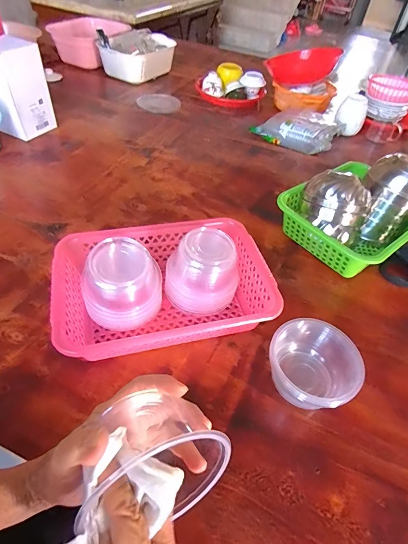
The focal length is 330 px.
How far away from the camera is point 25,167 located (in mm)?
786

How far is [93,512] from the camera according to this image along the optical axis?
21.5cm

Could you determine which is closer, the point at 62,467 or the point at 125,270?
the point at 62,467

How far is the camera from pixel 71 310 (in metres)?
0.460

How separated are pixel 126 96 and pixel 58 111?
0.265 m

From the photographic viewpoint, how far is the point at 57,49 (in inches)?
52.18

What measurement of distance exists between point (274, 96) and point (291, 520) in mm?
1261

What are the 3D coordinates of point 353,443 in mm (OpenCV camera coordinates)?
(186, 214, 411)

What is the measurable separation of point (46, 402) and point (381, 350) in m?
0.487

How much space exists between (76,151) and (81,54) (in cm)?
75.3

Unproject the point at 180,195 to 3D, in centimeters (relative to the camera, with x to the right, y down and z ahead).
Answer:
(-5.4, -17.3, 75.2)

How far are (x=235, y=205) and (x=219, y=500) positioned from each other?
555mm

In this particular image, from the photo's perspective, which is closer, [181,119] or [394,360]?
[394,360]

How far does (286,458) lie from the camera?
39.8 cm

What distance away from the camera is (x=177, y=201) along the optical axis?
0.736 meters

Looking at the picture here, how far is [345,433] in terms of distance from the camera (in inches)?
16.47

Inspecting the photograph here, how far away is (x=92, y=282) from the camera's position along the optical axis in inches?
17.93

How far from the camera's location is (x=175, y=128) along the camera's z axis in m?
0.983

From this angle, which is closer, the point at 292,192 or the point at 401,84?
the point at 292,192

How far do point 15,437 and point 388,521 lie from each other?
1.436ft

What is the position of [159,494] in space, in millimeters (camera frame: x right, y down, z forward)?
(-29, 146, 216)

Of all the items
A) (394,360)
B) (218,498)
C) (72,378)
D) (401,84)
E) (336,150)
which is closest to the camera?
(218,498)

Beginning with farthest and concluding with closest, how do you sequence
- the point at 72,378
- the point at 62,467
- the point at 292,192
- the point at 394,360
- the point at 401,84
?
the point at 401,84, the point at 292,192, the point at 394,360, the point at 72,378, the point at 62,467
